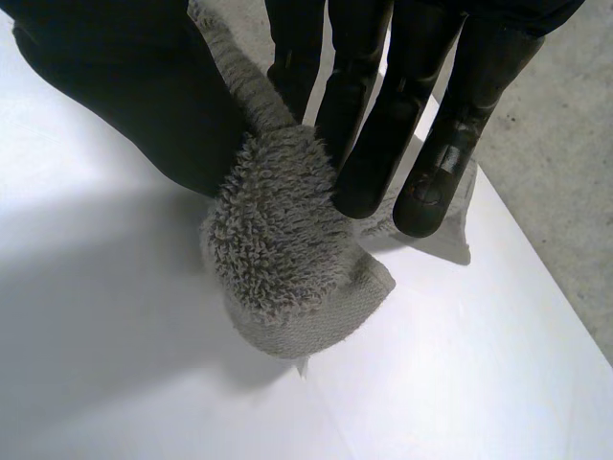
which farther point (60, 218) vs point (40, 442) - Point (60, 218).
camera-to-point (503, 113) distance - 59.0 centimetres.
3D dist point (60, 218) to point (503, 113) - 63.0 centimetres.
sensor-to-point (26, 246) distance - 13.0 centimetres.
